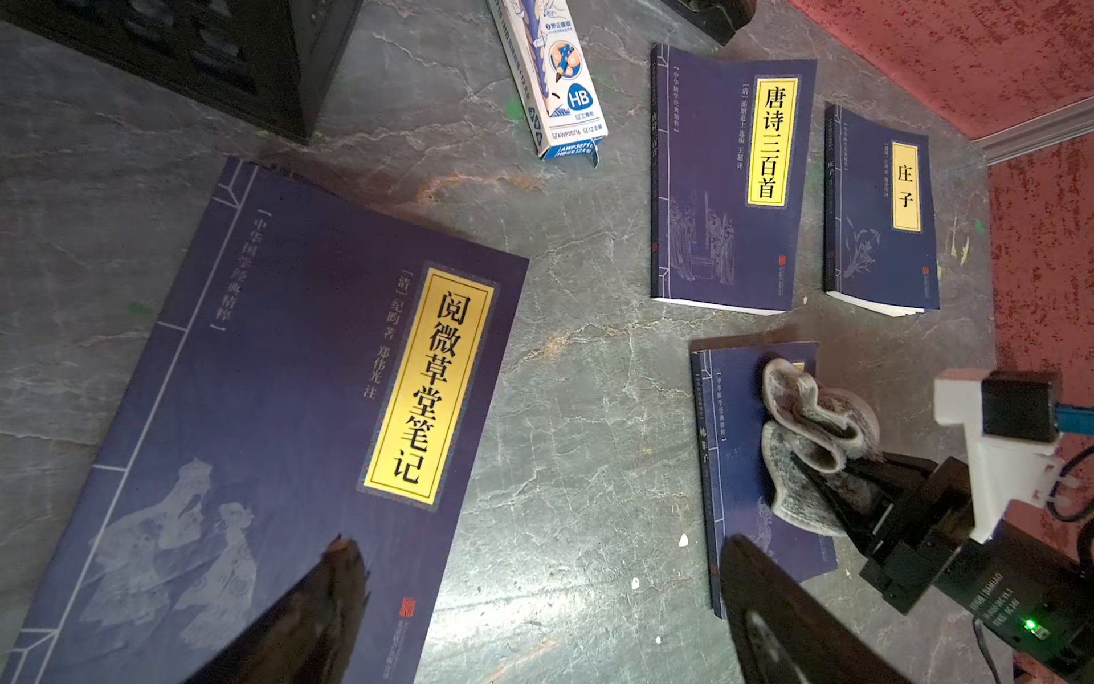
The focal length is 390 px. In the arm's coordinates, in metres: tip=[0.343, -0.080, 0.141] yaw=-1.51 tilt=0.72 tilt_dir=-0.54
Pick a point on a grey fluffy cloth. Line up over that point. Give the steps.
Grey fluffy cloth: at (826, 428)
Going straight down, the gripper lands at: (463, 483)
Error right in the image: about 0.277 m
Error up in the image: about 0.006 m
Image right, in the arm's axes = (cos(yaw), sin(yaw)) = (cos(-1.51), sin(-1.51)) = (0.061, -0.998)
Image up, in the arm's axes = (-sin(yaw), cos(yaw)) = (0.998, 0.061)
Move = error right * image right + error up * image up = 0.277 * (0.061, -0.998) + 0.006 * (0.998, 0.061) = (0.023, -0.276) m
Target = tip + move = (0.343, -0.080) + (0.023, -0.276) = (0.366, -0.356) m
Distance to move = sqrt(0.023^2 + (-0.276)^2) = 0.277 m
Lined up before moving (within 0.02 m)? 0.277 >= 0.02, so no
